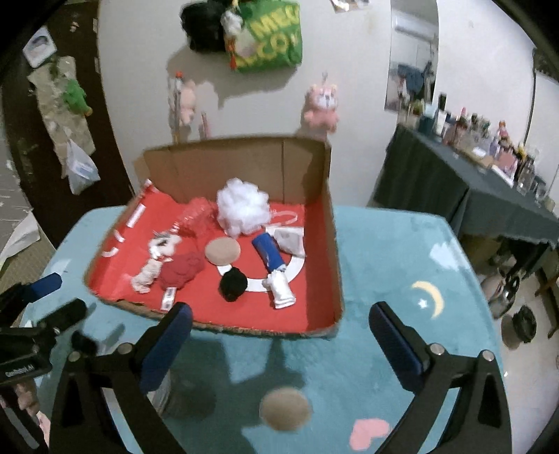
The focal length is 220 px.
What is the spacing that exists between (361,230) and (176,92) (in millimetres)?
1116

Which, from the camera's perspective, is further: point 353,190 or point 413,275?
point 353,190

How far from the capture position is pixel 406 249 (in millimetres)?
331

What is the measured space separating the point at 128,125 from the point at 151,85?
0.344 metres

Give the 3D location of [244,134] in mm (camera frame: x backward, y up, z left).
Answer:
(-1080, 604, 202)

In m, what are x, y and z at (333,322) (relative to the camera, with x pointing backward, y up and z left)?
(-0.219, -0.088, -0.059)

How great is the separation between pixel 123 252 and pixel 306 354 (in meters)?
0.331

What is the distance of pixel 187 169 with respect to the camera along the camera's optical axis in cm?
36.6

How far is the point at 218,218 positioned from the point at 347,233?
0.219m

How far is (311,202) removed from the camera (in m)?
0.399

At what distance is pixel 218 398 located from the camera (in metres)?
0.184

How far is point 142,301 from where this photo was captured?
0.848 feet

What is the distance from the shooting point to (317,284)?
0.274 m

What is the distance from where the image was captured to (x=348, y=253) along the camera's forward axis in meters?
0.329

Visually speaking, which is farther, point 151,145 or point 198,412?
point 151,145

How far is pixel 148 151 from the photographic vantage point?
1.098 ft

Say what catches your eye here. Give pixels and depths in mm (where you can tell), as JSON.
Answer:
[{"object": "dark red plush", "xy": [182, 271], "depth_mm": 266}, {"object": "white sock", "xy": [281, 290], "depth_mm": 256}, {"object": "white mesh puff", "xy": [243, 206]}, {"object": "dark draped table", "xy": [465, 189]}, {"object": "tan disc", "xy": [285, 409], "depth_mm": 123}, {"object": "cardboard box", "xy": [332, 251]}]

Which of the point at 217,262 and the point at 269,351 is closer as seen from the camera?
the point at 269,351
